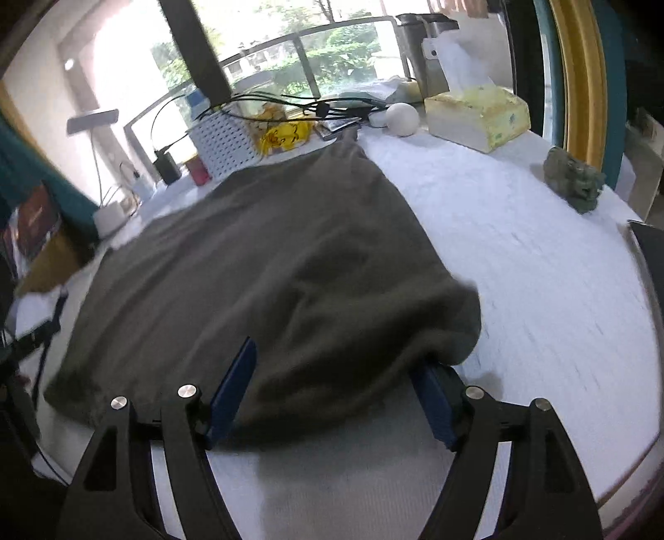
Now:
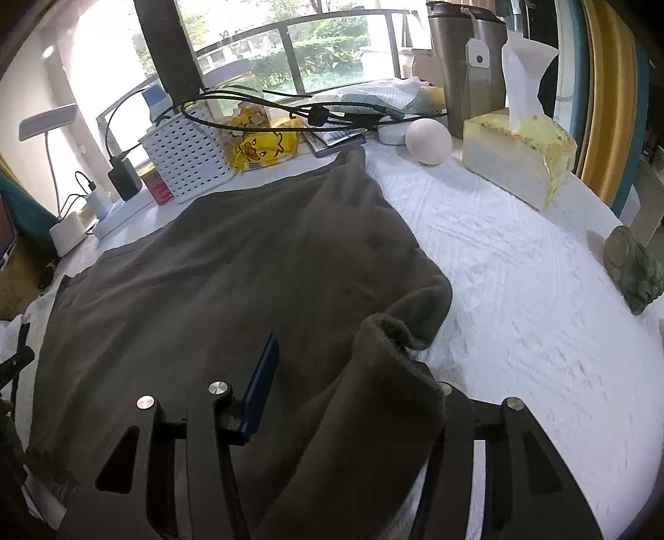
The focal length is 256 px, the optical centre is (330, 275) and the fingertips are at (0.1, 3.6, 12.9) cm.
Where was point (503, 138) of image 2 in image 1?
[450, 106]
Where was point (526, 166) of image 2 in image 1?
[469, 122]
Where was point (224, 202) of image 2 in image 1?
[245, 180]
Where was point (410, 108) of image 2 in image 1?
[395, 99]
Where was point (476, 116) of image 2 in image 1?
[435, 95]
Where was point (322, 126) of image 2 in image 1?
[325, 117]
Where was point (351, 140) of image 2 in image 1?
[349, 126]
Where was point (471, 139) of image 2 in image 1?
[431, 112]
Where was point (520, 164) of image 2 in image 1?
[465, 122]
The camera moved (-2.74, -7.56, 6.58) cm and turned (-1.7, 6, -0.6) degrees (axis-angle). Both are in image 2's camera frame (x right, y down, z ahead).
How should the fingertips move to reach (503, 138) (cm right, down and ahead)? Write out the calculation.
Same point in image 1: (450, 106)
Lens distortion: too large to triangulate
Estimated depth ≈ 14.1 cm
Right of the camera ≈ 13.3 cm
Down from the camera ≈ -10.4 cm
Offset = (right, down, depth) − fingertips = (13.3, -10.4, 14.1) − (0.1, 3.6, 12.9) = (13.2, -14.0, 1.2) cm
Between the fingers? no
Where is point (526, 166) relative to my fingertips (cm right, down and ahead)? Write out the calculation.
Same point in image 1: (469, 122)
Lens distortion: too large to triangulate
Estimated depth ≈ 13.6 cm
Right of the camera ≈ 14.6 cm
Down from the camera ≈ -8.2 cm
Offset = (right, down, depth) − fingertips = (14.6, -8.2, 13.6) − (0.1, 3.6, 12.9) = (14.5, -11.8, 0.7) cm
Between the fingers? no
